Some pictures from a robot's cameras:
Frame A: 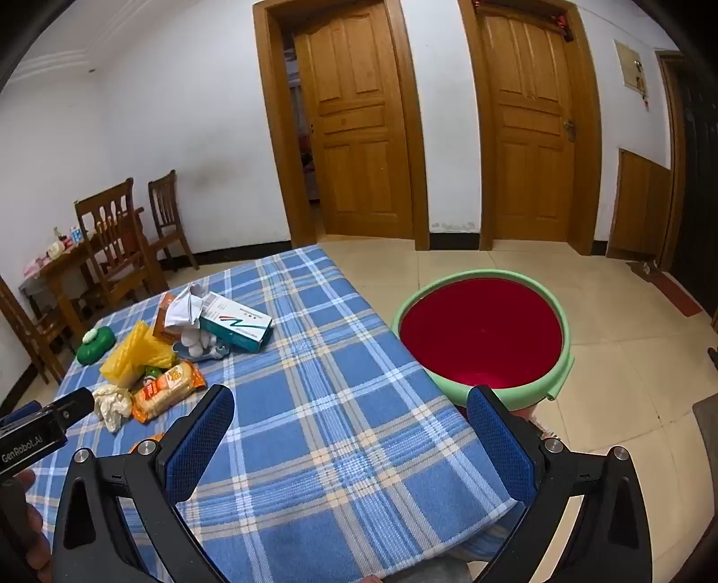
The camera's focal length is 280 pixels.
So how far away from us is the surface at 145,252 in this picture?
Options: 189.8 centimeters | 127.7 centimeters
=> 127.7 centimeters
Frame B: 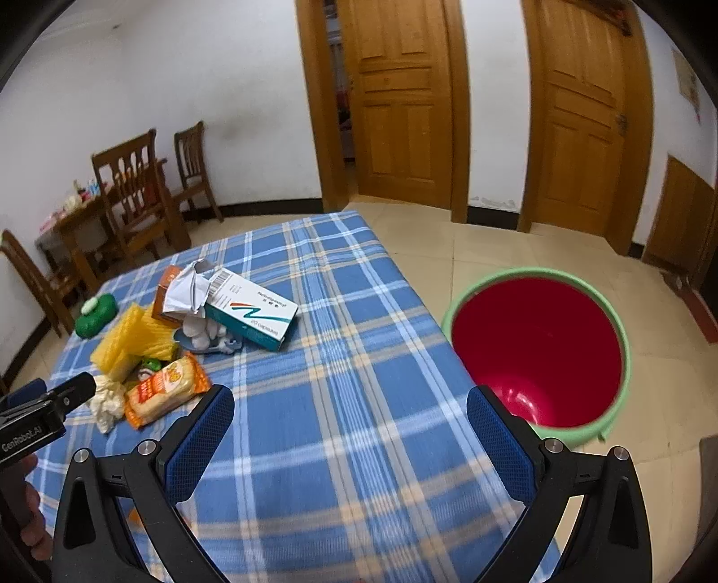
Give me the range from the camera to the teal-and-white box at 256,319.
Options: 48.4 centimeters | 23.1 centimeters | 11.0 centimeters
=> 23.1 centimeters
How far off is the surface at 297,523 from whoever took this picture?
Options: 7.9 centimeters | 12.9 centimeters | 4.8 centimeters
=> 12.9 centimeters
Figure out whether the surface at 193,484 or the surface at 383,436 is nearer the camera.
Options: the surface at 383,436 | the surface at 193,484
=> the surface at 193,484
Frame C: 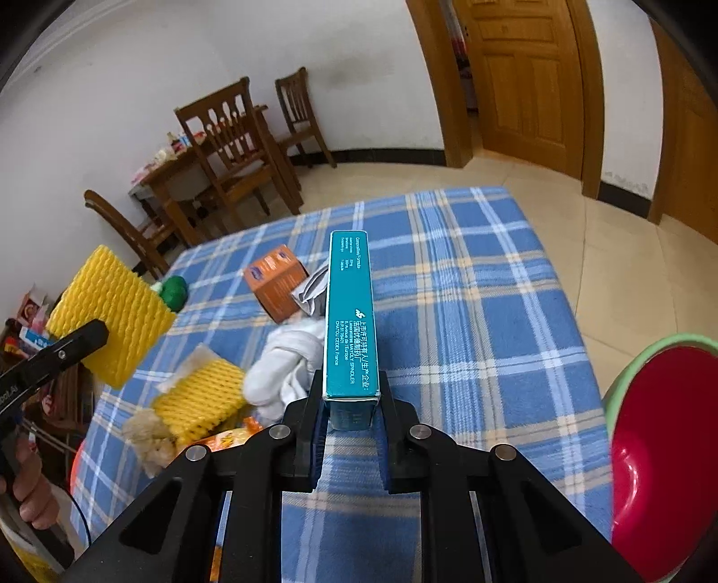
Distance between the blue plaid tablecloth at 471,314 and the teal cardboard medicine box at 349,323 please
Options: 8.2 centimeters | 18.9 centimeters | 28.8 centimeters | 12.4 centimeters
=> 12.4 centimeters
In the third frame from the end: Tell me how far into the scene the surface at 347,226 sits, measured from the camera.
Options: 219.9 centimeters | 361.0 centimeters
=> 219.9 centimeters
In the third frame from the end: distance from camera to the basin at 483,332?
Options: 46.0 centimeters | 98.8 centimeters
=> 46.0 centimeters
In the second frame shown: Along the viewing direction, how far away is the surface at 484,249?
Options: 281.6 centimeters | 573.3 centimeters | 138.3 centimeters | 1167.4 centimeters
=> 138.3 centimeters
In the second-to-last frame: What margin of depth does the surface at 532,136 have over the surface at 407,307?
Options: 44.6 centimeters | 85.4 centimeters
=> 85.4 centimeters
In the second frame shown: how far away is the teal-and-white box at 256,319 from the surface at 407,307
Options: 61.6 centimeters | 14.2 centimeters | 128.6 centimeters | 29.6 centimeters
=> 14.2 centimeters
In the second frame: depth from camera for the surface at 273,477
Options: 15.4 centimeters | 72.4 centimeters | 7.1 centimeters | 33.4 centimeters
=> 15.4 centimeters
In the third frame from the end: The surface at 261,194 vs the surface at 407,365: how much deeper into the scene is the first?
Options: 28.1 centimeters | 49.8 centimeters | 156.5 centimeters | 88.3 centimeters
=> 156.5 centimeters
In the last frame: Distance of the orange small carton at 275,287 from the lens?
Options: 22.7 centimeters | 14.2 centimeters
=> 22.7 centimeters
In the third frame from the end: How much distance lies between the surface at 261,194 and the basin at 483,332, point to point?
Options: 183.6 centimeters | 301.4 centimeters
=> 183.6 centimeters
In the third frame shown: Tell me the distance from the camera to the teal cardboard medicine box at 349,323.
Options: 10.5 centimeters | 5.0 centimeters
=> 10.5 centimeters
